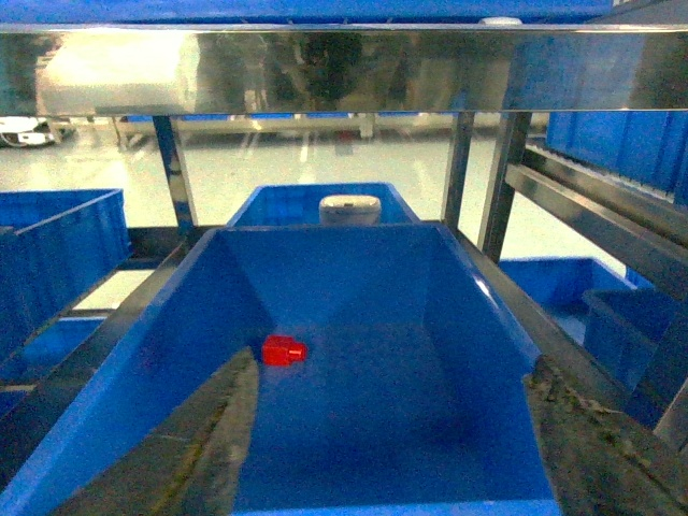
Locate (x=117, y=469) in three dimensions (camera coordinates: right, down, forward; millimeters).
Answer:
(-35, 30, 65)

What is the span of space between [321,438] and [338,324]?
223mm

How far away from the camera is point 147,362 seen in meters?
0.37

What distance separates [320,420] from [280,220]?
623 millimetres

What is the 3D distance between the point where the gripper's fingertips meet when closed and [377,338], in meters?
0.55

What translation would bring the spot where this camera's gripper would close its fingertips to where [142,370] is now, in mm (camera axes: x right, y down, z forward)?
(-183, 64, 261)

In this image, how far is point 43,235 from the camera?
2.382 ft

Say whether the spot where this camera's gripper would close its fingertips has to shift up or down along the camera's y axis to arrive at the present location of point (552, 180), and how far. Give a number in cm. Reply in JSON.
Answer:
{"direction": "up", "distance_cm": 19.5}

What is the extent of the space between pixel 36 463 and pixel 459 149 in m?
0.95

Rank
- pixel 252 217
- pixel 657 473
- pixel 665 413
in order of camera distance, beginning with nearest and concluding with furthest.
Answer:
pixel 657 473
pixel 665 413
pixel 252 217

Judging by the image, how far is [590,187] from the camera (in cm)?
74.7

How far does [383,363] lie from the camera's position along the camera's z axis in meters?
0.59

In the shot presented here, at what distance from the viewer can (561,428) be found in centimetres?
8.3

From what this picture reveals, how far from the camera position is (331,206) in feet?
2.90

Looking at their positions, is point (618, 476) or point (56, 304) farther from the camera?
point (56, 304)

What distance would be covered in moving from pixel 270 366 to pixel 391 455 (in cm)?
21.6

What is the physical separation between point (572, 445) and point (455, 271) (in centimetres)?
48.3

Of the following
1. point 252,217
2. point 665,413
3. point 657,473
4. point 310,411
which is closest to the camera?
point 657,473

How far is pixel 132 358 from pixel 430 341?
414 millimetres

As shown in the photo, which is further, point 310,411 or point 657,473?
point 310,411

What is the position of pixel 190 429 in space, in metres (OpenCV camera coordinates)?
(-0.026, 0.027, 0.072)

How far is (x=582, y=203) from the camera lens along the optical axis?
0.72 m

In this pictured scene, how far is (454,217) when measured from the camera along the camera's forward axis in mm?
1057

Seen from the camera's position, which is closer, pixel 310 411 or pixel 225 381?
pixel 225 381

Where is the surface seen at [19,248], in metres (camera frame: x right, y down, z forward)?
(-0.508, -0.028, 0.664)

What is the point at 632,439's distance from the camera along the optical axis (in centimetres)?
7.1

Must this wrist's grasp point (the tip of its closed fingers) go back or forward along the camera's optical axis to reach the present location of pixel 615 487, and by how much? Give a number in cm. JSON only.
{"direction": "back", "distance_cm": 3.1}
